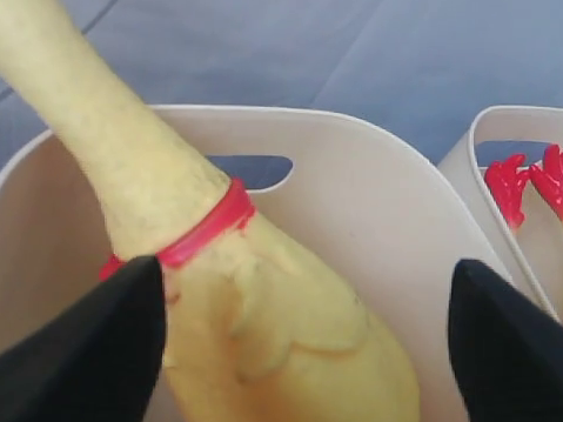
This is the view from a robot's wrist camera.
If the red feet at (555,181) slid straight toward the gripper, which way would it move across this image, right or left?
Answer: Left.
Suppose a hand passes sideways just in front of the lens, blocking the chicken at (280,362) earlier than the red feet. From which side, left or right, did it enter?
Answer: Left.
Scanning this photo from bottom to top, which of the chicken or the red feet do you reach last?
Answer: The red feet.
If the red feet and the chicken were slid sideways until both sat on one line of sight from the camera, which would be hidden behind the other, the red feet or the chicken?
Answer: The red feet.
